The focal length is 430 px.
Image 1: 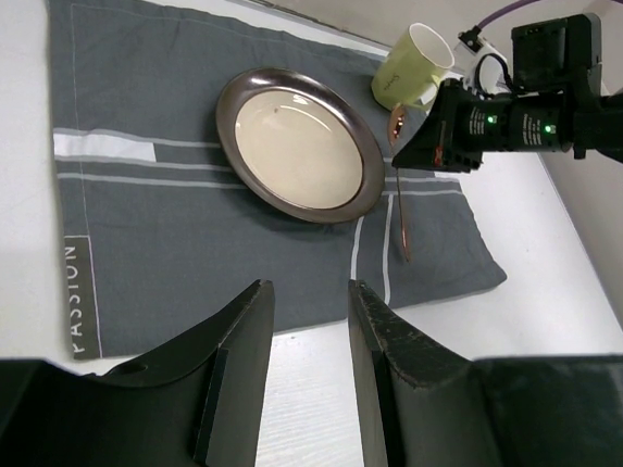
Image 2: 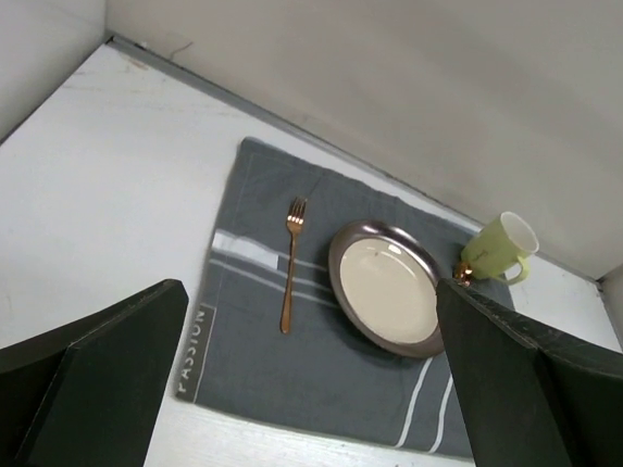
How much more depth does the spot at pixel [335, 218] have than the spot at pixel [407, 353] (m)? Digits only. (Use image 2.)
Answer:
0.118
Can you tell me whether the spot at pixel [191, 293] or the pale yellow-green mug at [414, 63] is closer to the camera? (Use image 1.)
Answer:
spot at pixel [191, 293]
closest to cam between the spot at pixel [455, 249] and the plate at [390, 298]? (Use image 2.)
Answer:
plate at [390, 298]
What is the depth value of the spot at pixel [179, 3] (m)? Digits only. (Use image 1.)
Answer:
0.554
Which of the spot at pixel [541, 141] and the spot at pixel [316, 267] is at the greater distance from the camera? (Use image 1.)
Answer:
spot at pixel [316, 267]
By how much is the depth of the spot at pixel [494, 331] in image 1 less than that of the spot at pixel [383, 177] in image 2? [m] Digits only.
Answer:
0.242
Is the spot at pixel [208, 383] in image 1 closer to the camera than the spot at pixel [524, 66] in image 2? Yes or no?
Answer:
Yes.
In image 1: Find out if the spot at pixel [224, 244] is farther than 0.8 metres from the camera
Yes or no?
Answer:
No.
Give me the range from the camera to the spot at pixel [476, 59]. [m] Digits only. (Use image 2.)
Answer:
0.648
